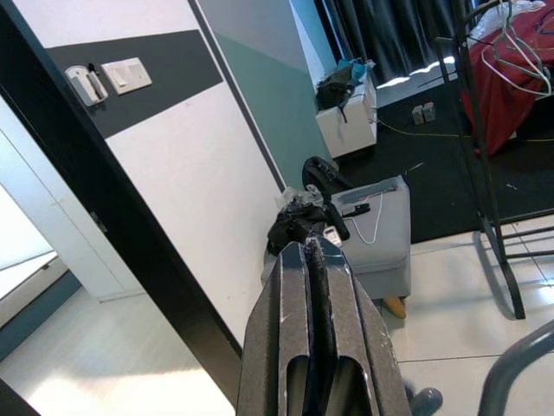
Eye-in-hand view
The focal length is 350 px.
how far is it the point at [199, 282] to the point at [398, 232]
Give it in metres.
0.604 m
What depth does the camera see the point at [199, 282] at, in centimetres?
93.3 cm
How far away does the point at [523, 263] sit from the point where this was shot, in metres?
1.126 m
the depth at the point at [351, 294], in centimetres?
7.9 cm
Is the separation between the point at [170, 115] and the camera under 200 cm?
yes
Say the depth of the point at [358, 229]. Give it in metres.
1.124 m
